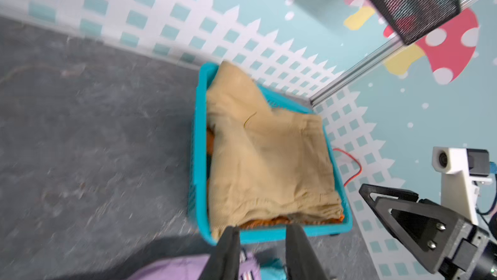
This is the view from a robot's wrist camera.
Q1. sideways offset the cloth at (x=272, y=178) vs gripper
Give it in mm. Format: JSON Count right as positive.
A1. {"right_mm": 23}

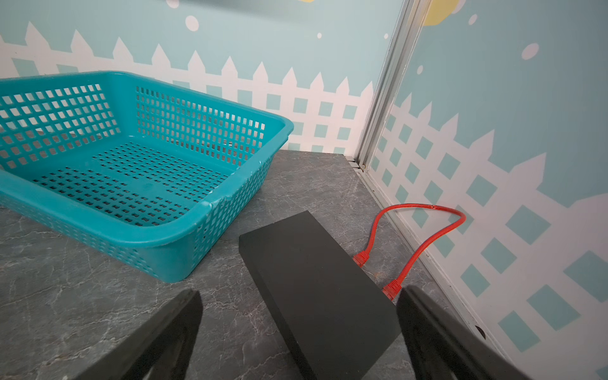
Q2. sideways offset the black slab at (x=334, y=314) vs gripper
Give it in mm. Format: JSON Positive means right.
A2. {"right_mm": 31}

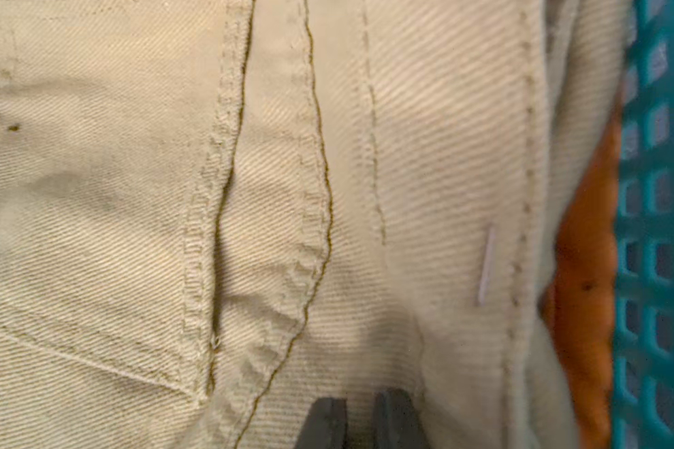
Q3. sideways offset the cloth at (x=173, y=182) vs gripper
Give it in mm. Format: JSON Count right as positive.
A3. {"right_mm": -57}

